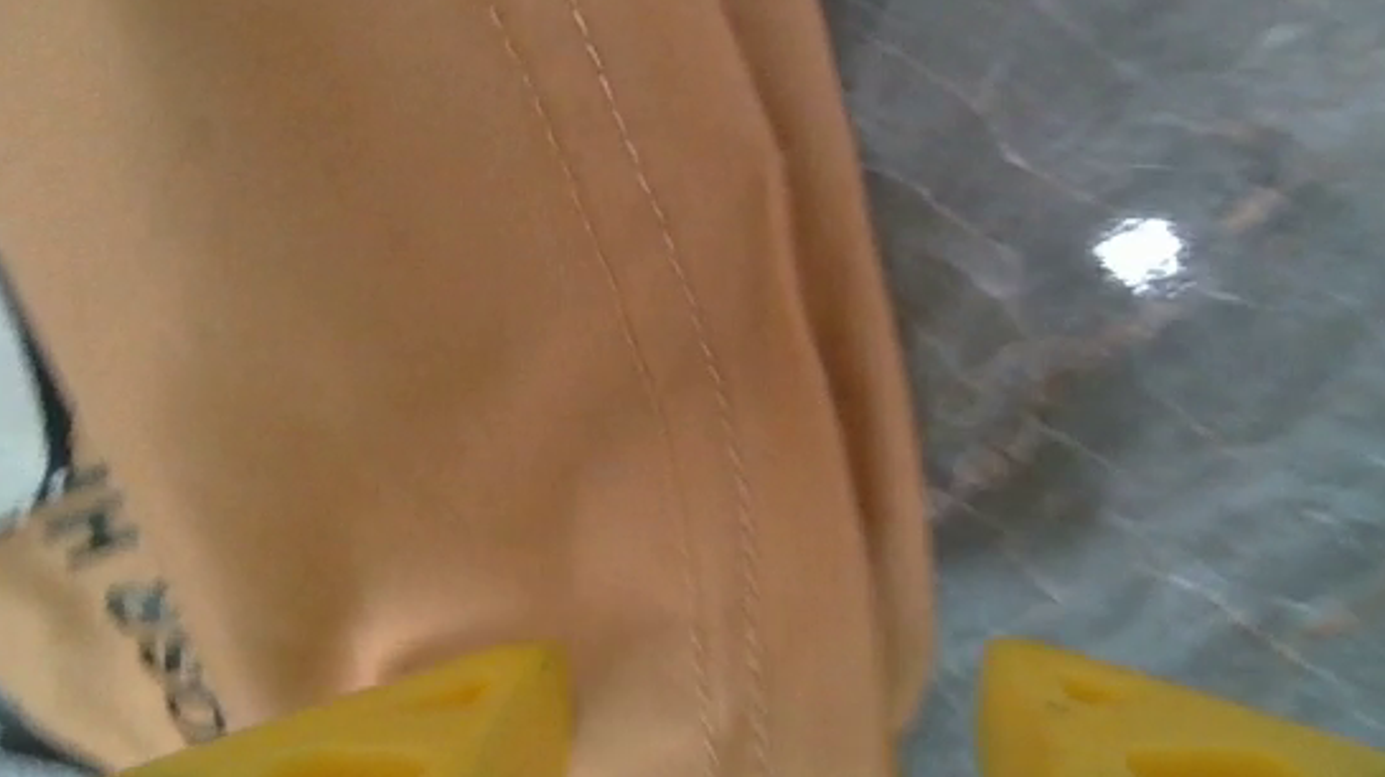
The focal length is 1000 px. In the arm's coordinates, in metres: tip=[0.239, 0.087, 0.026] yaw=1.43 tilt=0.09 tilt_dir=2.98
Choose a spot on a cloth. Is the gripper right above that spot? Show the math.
Cloth: at (400, 153)
Spot straight below the gripper: (773, 634)
Gap right in the image: about -0.032 m
Gap up in the image: about 0.049 m
Image right, in the arm's axes = (cos(yaw), sin(yaw)) = (cos(1.43), sin(1.43)) = (0.140, 0.990)
Image up, in the arm's axes = (-sin(yaw), cos(yaw)) = (-0.990, 0.140)
Move = gap right * image right + gap up * image up = -0.032 * (0.140, 0.990) + 0.049 * (-0.990, 0.140) = (-0.053, -0.025) m
Target = tip + move = (0.239, 0.087) + (-0.053, -0.025) = (0.186, 0.062) m
Length of the move = sqrt((-0.053)^2 + (-0.025)^2) = 0.059 m
Lined up (within 0.02 m)? 0.059 >= 0.02, so no
